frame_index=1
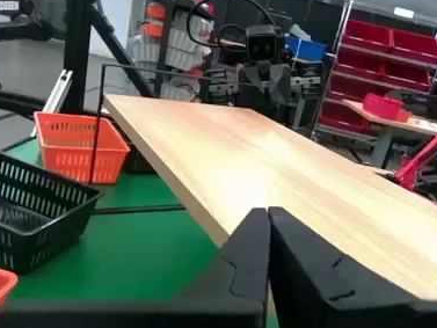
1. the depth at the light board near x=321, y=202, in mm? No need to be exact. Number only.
242
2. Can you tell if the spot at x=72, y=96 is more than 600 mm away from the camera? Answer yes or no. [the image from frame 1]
Yes
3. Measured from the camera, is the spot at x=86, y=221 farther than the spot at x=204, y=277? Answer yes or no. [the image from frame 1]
Yes
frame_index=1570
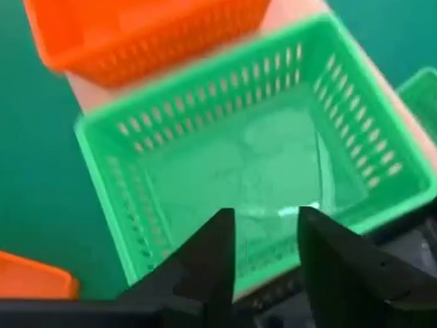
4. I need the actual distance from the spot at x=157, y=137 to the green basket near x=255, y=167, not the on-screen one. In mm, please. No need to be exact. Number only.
68
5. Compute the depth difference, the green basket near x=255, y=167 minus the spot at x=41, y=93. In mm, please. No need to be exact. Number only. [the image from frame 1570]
-197
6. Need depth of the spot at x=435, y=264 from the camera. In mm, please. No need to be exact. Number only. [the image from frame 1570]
220
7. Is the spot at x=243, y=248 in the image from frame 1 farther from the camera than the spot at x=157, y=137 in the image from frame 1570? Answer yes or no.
No
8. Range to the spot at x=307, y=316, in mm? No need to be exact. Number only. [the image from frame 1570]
221
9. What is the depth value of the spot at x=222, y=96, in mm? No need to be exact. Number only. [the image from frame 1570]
241
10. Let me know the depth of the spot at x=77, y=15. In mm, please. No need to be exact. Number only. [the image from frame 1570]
281
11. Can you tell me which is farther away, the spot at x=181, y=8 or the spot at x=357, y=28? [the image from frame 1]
spot at x=357, y=28
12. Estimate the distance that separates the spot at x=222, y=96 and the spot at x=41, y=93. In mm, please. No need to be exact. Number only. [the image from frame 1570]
295
